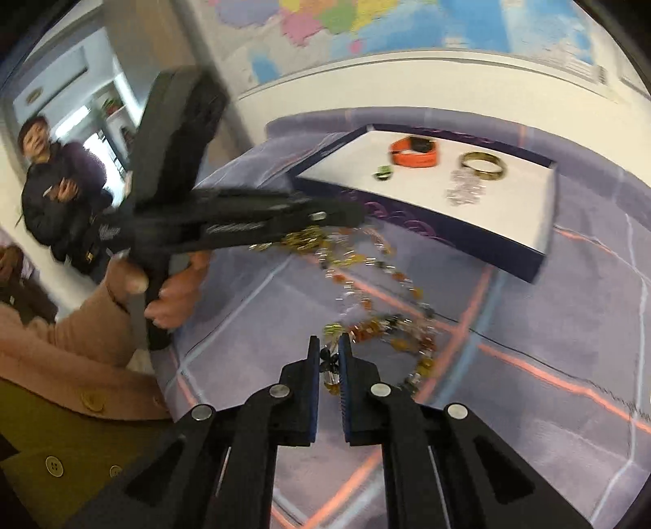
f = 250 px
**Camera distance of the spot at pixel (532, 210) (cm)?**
Depth: 18.0 cm.

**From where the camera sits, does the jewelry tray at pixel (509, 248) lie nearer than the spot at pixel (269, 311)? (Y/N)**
Y

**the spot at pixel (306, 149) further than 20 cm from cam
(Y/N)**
Y

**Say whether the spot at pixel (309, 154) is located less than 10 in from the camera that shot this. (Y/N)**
N

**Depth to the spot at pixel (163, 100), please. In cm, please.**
It's about 7.7 cm away.

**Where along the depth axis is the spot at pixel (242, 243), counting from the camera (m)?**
0.122 m from the camera.

